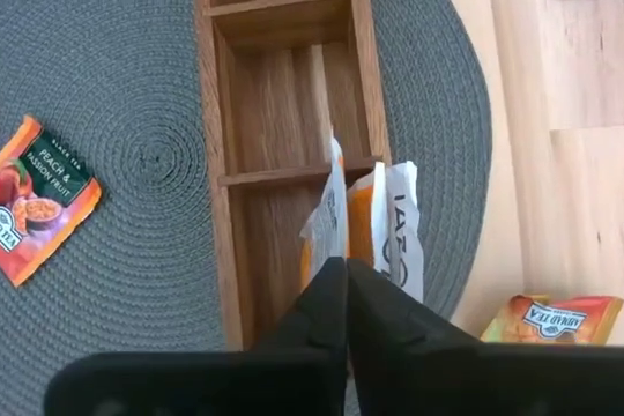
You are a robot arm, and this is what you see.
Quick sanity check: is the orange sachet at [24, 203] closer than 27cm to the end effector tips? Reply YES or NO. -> YES
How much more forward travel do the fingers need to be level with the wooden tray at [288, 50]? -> 125mm
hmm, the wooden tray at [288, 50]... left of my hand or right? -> left
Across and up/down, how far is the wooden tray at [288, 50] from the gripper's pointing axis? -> left 23mm, then up 66mm
